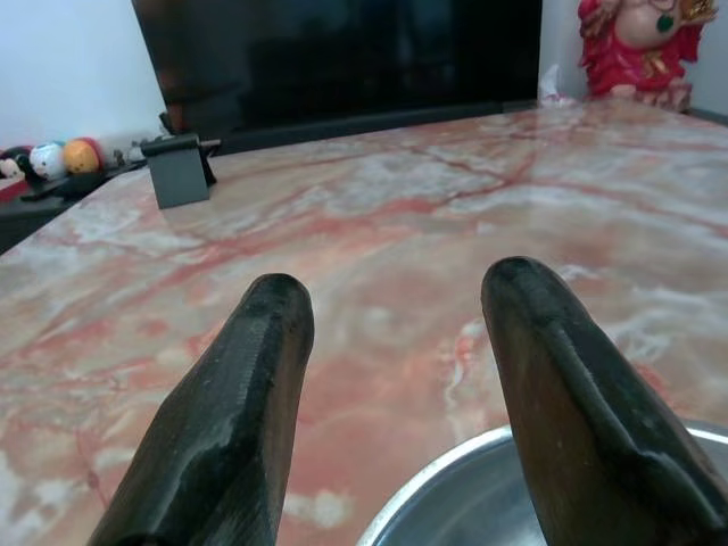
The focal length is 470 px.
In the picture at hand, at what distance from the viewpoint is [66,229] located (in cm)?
57.0

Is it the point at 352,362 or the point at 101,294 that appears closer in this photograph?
the point at 352,362

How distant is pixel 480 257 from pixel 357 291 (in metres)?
0.102

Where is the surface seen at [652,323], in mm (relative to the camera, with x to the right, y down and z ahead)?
(169, 31, 268)

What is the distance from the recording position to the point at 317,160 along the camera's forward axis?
26.79 inches

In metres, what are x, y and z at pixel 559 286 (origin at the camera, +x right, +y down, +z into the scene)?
(0.037, 0.003, 0.086)

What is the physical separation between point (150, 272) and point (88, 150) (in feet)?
4.589

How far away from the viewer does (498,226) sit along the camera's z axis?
407mm

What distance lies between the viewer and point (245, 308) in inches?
3.27

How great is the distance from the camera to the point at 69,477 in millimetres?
230

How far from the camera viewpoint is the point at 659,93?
1237mm

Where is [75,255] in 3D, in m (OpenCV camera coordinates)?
(-0.309, -0.017, 0.490)

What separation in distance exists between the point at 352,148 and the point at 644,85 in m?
0.980

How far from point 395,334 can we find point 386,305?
0.035m

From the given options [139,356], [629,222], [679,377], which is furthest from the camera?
[629,222]

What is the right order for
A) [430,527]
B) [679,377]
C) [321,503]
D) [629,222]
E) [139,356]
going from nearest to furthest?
1. [430,527]
2. [321,503]
3. [679,377]
4. [139,356]
5. [629,222]

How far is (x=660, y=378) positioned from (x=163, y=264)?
0.402 m

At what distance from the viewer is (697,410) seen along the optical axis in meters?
0.211

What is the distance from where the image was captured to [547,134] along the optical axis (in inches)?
25.45

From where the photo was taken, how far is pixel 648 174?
46.6 centimetres

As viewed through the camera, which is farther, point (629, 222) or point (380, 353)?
point (629, 222)

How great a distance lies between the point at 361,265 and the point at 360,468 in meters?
0.192

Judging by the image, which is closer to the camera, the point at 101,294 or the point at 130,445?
the point at 130,445
